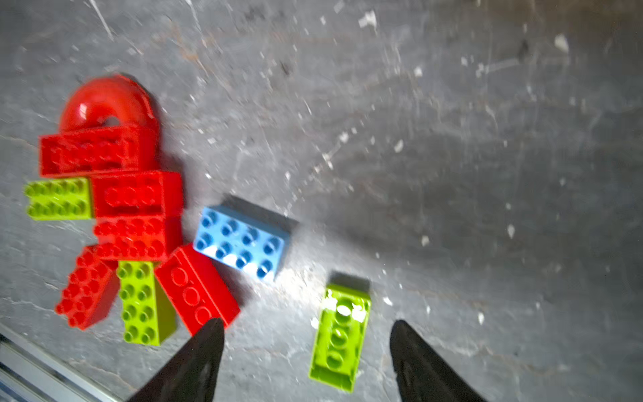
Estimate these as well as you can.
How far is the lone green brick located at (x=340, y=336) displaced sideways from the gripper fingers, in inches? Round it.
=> right 1
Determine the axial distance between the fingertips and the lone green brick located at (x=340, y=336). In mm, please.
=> 40
